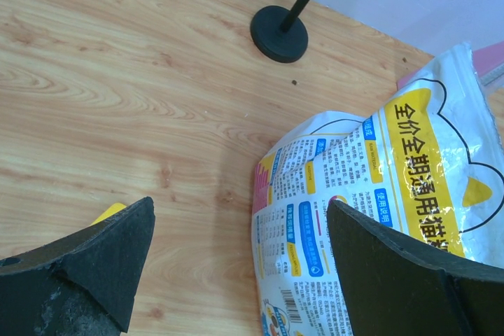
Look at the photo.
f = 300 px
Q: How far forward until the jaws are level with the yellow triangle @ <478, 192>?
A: Roughly 1.9 inches ahead of the tips.
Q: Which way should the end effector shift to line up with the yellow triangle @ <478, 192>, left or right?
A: That's right.
